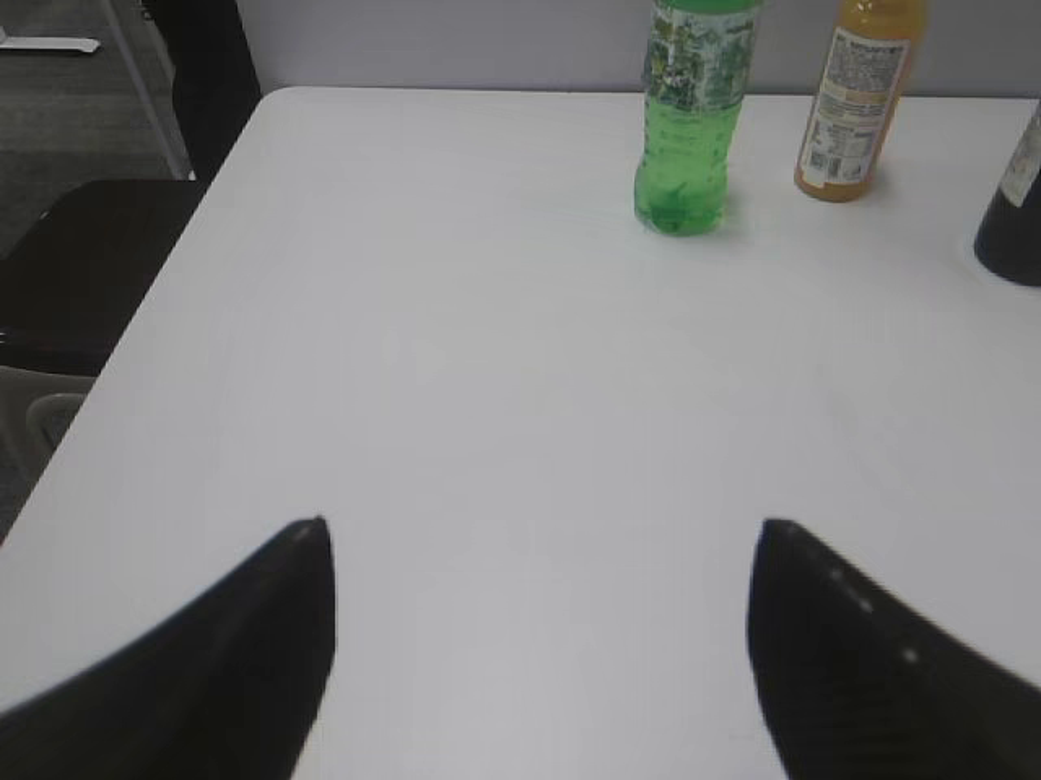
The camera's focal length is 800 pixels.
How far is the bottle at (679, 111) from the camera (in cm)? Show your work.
Actual size: about 5.7 cm
Endpoints: (644, 105), (735, 121)
Size in the image = sqrt((735 - 644)^2 + (121 - 105)^2) = 92 px
Distance = focal length * actual size / size in the image = 800 * 5.7 / 92 = 49.6 cm
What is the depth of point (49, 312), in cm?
84.5
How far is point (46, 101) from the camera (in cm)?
207.1
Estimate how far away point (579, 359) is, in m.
0.467
